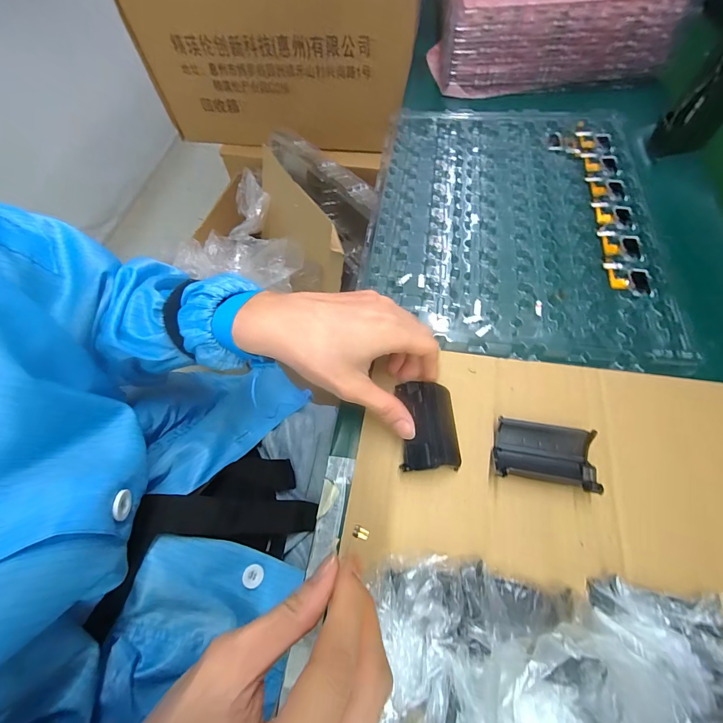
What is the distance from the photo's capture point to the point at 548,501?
0.26 metres

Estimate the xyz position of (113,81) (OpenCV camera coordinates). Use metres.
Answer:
(-0.722, -0.815, 1.009)

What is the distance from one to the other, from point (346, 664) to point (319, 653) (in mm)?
11

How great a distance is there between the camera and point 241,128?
76.1 cm

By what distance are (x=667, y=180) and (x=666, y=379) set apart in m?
0.25

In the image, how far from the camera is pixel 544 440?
0.27m

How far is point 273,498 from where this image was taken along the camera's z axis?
374 mm

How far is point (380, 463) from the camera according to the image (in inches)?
11.30

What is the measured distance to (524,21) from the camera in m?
0.46

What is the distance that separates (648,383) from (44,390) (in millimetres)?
452

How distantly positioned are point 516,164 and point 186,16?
651mm

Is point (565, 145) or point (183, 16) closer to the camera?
point (565, 145)

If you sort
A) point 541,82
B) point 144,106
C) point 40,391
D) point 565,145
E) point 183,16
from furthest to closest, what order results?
point 144,106 → point 183,16 → point 541,82 → point 565,145 → point 40,391

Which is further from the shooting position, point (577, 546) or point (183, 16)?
point (183, 16)

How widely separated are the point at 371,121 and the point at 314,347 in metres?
0.69

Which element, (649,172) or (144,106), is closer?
(649,172)

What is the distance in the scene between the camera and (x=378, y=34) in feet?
1.98

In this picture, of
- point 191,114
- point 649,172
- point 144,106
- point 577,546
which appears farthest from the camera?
point 144,106

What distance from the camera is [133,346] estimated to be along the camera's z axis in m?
0.29

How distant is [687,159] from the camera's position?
1.297 ft

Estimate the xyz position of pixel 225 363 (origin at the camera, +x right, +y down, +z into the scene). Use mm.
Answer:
(-109, 1, 279)

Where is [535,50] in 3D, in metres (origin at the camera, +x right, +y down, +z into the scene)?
(0.241, -0.431, 0.480)

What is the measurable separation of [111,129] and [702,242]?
4.826ft
